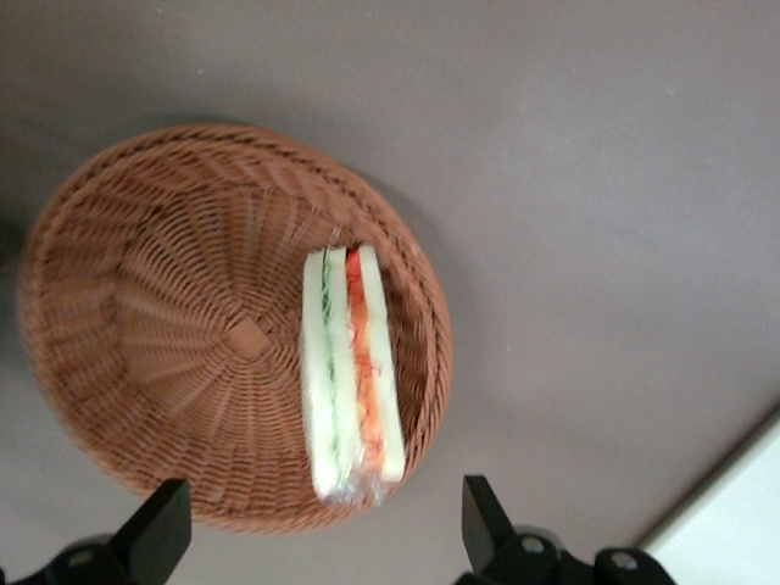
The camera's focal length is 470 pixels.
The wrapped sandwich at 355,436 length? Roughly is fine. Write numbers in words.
One hundred fifty-two millimetres.

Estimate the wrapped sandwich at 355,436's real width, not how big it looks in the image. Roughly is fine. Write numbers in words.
Fifty-three millimetres.

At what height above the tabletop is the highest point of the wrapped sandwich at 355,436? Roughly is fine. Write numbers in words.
One hundred thirty-three millimetres.

